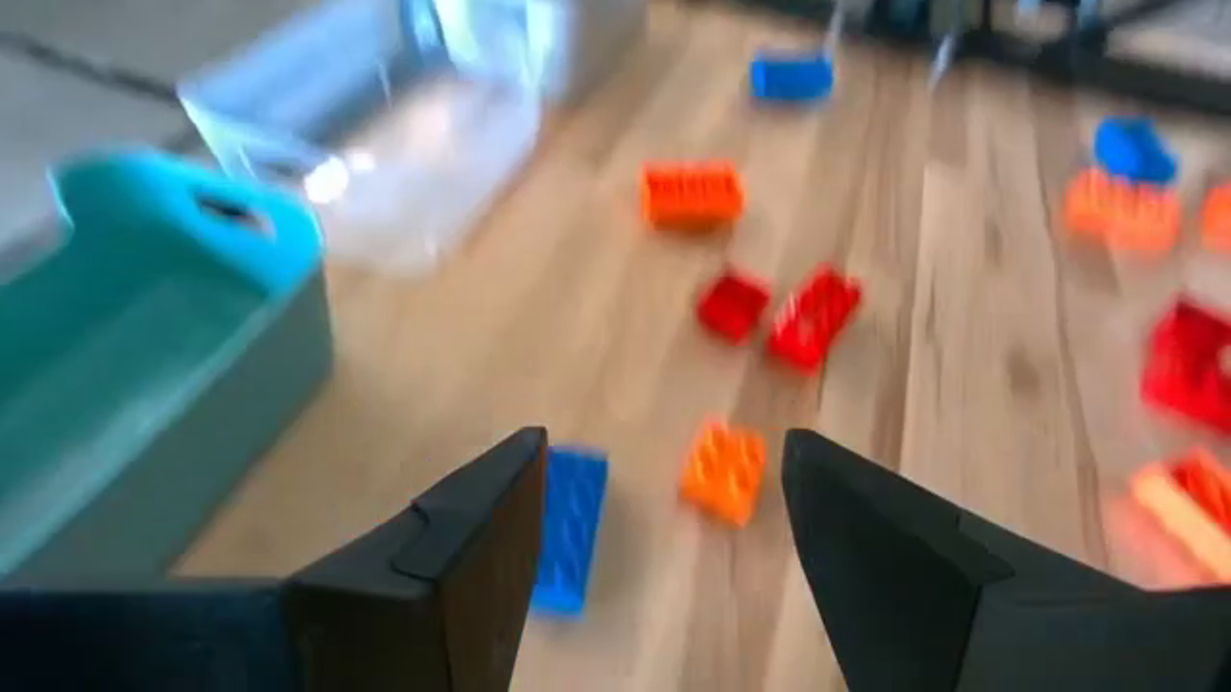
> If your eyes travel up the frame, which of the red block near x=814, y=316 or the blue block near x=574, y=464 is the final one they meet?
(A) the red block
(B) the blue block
A
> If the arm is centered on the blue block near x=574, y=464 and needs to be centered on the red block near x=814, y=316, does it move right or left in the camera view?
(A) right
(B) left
A
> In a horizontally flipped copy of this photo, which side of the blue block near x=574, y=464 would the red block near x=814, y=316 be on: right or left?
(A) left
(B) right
A
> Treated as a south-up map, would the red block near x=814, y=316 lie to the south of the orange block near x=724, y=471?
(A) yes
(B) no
A
